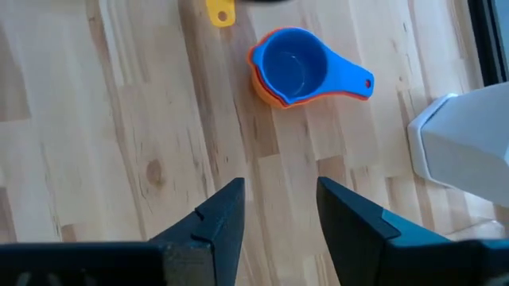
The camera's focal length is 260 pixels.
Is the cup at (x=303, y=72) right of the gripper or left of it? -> That's right.
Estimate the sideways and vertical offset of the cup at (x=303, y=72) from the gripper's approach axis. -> Go 4.1 centimetres right and 2.7 centimetres up.
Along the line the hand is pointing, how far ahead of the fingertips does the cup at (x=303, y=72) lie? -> Approx. 22.5 centimetres.
